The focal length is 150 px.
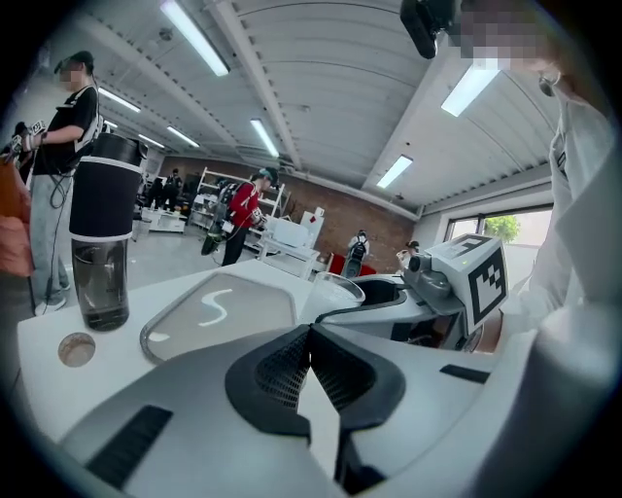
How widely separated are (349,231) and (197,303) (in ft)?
13.66

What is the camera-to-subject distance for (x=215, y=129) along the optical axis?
2745 millimetres

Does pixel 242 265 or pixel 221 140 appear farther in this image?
pixel 221 140

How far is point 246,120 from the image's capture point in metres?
2.46

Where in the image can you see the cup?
[332, 290]

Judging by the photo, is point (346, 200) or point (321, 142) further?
point (346, 200)

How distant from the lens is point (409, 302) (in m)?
0.12

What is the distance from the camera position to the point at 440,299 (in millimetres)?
102

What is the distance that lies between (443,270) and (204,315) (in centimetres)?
38.2

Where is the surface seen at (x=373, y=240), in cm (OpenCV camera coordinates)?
(183.9, -26.8, 406.6)

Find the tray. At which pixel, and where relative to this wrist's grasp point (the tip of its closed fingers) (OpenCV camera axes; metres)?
(219, 306), offset (-0.213, 0.075, 0.179)

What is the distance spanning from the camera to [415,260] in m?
0.15

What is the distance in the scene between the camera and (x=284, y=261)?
6.014 feet

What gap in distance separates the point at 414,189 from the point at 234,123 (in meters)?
4.57

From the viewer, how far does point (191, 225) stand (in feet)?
13.49

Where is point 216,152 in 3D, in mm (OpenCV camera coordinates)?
(-3431, -3574, 4245)

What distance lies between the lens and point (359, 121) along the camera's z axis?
1.79m

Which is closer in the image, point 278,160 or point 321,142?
point 321,142

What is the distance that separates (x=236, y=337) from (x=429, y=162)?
3259mm
